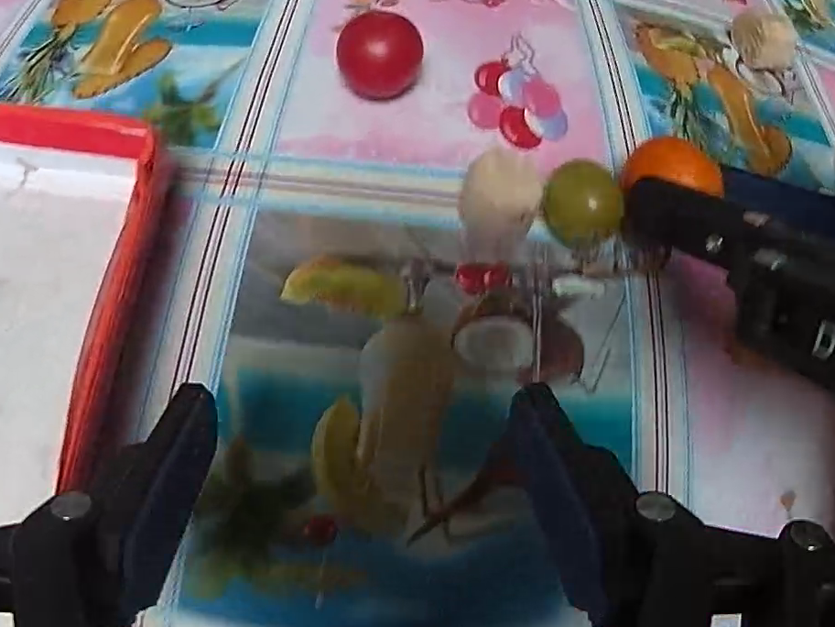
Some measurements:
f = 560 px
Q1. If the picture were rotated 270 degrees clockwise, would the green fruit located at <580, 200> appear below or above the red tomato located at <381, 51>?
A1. Above

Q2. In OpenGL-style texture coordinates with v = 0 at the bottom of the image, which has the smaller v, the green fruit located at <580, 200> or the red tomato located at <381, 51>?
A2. The green fruit

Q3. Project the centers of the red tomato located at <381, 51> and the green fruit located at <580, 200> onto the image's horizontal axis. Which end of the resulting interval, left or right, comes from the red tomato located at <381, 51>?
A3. Left

